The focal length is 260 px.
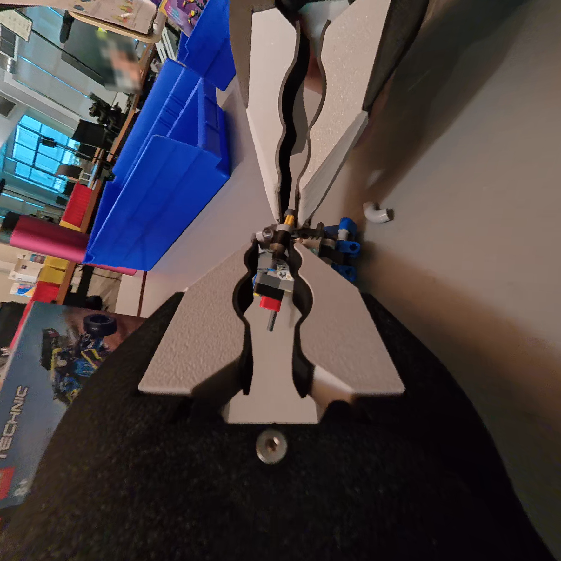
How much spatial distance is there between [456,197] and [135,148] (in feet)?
1.756

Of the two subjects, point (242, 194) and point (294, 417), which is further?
point (242, 194)

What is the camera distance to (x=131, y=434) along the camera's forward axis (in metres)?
0.056

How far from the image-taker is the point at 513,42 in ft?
0.443

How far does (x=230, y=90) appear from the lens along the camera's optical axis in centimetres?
50.8

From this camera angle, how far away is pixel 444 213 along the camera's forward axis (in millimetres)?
139

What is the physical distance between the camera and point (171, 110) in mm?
419

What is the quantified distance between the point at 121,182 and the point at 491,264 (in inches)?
24.36

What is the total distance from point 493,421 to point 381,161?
15.6 cm

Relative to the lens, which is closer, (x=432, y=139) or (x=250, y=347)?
(x=250, y=347)

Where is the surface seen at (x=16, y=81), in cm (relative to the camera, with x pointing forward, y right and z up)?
(452.8, -497.1, 375.8)

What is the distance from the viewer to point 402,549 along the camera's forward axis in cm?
4.1

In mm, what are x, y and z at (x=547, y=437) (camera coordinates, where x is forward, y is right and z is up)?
(97, 95, -56)

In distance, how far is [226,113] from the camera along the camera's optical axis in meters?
0.419

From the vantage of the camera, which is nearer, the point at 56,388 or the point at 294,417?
the point at 294,417

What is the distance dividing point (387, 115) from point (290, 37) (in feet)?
0.320

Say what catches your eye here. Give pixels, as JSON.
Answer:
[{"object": "small brick model", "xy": [274, 274]}]

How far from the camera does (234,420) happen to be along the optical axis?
212mm
